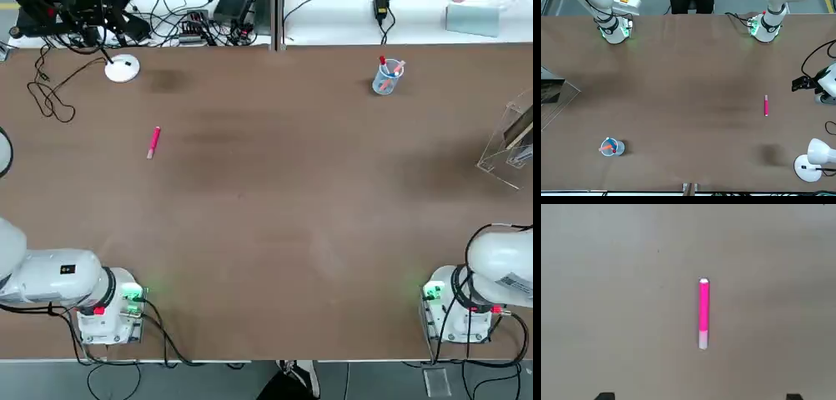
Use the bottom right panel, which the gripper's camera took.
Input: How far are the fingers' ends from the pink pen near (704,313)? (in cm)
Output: 38.3 cm.
